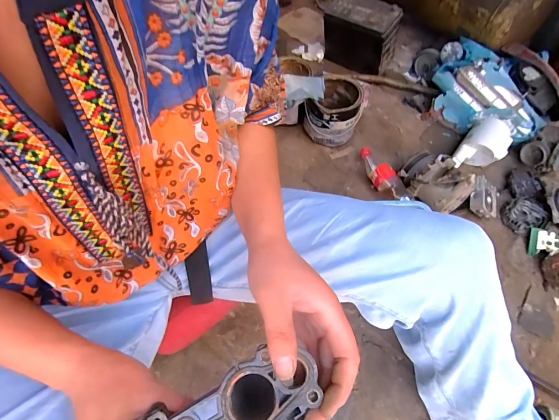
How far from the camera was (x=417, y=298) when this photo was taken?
0.386m

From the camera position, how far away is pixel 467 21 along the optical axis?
3.245 ft

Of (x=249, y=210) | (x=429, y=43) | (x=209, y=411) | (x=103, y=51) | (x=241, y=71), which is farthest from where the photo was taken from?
(x=429, y=43)

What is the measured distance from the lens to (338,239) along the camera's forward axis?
16.00 inches

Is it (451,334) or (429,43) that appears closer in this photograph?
(451,334)

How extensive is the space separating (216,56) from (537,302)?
0.852 m

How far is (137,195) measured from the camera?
0.309m

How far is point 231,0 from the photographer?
0.248 metres

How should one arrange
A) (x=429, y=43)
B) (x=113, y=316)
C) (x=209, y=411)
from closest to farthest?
(x=209, y=411) < (x=113, y=316) < (x=429, y=43)

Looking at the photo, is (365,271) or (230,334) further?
(230,334)

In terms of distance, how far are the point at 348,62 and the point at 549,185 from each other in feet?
2.397

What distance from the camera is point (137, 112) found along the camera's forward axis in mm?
249

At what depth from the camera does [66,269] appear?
306 mm

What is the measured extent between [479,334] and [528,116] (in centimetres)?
80.0

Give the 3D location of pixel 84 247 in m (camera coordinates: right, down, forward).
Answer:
(-0.189, 0.036, 0.314)

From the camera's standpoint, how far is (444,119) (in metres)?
1.030

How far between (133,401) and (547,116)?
120.9 cm

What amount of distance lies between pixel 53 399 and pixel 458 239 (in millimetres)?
453

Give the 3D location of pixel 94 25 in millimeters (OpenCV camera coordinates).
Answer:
(-111, -111, 195)

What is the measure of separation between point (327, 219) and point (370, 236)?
60mm

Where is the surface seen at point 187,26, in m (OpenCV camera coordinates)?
(-0.069, -0.138, 0.244)

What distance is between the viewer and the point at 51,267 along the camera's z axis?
0.961ft

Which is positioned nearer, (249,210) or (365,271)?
(249,210)
